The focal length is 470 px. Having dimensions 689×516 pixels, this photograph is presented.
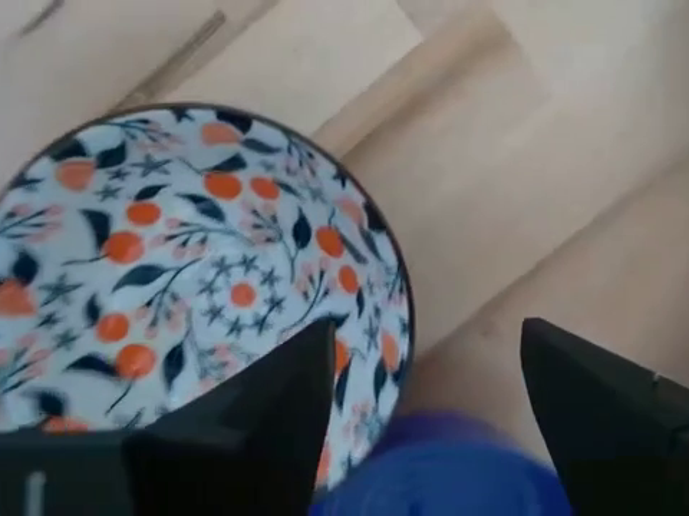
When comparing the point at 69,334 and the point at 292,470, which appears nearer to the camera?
the point at 292,470

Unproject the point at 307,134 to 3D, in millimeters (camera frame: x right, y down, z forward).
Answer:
(-13, -46, 174)

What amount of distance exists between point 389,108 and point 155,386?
0.424ft

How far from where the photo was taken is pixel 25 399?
5.54 inches

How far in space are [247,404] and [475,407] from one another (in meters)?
0.143

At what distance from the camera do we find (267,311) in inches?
6.87

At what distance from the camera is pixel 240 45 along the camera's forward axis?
6.73 inches

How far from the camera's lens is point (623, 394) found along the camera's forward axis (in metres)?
0.064

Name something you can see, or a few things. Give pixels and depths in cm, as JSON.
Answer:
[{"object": "floral bowl", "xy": [185, 273], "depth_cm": 17.1}]

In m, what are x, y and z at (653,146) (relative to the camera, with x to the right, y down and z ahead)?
(0.117, -0.042, 0.165)

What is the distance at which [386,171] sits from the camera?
174mm

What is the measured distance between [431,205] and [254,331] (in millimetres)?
81

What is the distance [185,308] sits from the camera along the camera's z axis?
0.175m

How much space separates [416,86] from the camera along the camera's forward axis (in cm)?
16.9

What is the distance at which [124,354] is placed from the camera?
0.538 ft

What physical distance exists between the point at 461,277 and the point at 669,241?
3.29 inches

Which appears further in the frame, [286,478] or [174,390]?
[174,390]

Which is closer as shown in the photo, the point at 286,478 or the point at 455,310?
the point at 286,478
